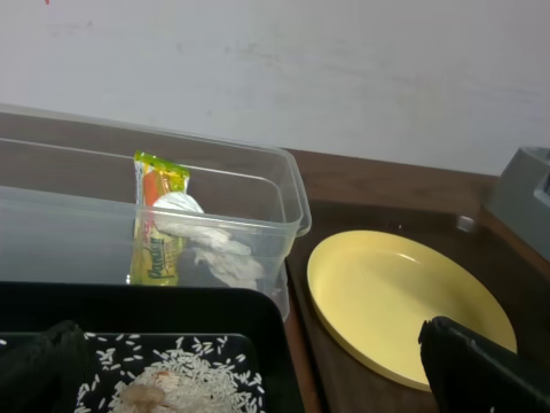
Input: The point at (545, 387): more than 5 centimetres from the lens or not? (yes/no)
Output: Yes.
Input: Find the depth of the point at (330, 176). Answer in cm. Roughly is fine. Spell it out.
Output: Fifty-seven centimetres.
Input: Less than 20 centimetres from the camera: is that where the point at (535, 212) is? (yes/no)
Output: No.
